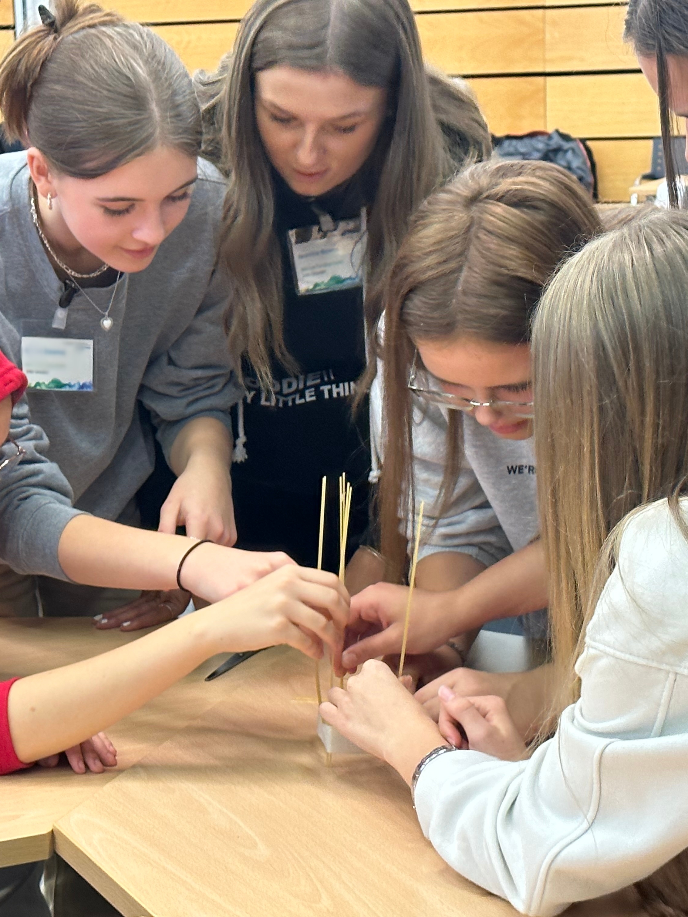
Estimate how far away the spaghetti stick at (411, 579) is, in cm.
131.8
